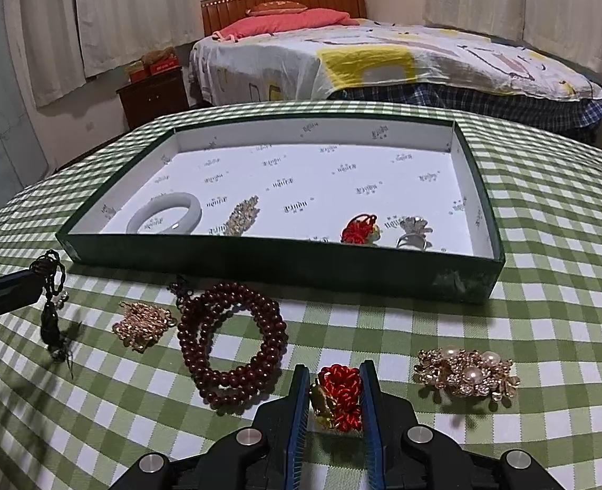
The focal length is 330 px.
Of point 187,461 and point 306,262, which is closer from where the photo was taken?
point 187,461

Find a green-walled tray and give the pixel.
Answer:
[279, 265]

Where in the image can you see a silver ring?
(416, 231)

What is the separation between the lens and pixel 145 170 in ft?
1.083

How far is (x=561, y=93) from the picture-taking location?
0.774 m

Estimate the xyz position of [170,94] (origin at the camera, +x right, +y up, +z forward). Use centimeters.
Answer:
(-90.2, 105.2, 191.9)

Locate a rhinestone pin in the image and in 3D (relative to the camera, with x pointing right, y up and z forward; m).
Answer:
[242, 214], at (-0.043, 0.023, 0.236)

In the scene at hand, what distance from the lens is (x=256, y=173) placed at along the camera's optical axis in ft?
0.986

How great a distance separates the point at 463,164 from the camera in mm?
241

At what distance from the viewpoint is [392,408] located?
8.1cm

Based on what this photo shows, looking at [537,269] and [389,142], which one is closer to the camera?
[537,269]

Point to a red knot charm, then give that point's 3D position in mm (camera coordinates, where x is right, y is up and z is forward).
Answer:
[359,229], at (36, 10, 200)

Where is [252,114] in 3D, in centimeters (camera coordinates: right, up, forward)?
(-8.8, 22.8, 52.7)

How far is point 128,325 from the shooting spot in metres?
0.176

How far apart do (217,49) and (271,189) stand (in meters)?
1.490

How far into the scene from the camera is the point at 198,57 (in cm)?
178.3

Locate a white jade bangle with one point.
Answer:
(164, 214)

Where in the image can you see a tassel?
[51, 292]

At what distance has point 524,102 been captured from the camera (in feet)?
2.428

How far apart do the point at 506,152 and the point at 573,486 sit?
34.2cm

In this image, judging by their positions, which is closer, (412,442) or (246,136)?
(412,442)

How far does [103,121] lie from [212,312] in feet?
8.670

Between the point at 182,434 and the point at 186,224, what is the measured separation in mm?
158
